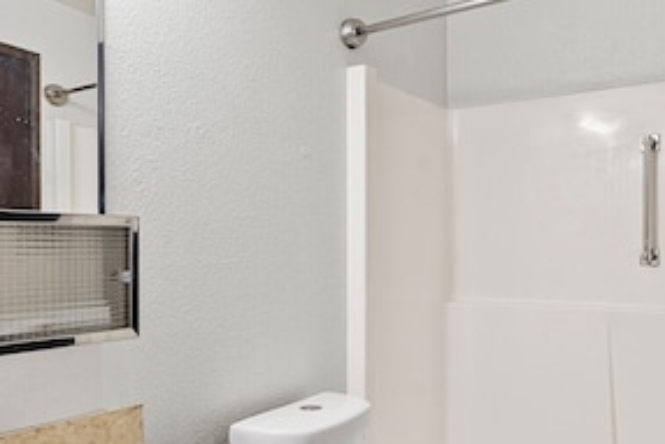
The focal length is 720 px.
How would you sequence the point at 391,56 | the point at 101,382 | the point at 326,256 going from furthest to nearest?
the point at 391,56 → the point at 326,256 → the point at 101,382

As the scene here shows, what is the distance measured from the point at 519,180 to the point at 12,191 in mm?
2075

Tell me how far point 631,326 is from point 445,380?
672 mm

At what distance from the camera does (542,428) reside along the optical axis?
2.69m

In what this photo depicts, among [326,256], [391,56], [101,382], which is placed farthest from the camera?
[391,56]

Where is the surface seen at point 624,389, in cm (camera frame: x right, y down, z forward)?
(99, 59, 260)

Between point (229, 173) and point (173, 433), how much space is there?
2.01 ft

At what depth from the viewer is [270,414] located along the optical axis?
5.41ft

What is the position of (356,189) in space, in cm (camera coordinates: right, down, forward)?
(6, -9, 221)

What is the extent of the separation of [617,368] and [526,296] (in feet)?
1.29

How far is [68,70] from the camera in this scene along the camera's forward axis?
1280mm

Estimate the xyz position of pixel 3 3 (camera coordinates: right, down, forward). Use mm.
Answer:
(-568, -376, 1193)

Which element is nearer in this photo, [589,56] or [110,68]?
[110,68]

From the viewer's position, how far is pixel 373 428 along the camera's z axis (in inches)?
88.4

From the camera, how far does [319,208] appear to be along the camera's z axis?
6.81 feet

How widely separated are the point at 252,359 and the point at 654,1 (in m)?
1.98

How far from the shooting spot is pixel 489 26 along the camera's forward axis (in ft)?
9.83

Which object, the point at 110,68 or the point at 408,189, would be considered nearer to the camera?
the point at 110,68

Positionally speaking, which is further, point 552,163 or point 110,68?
point 552,163

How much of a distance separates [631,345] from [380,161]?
3.59 feet

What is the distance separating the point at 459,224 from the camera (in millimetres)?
2933

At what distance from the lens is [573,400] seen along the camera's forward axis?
266 centimetres

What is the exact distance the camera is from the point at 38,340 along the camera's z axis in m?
1.17
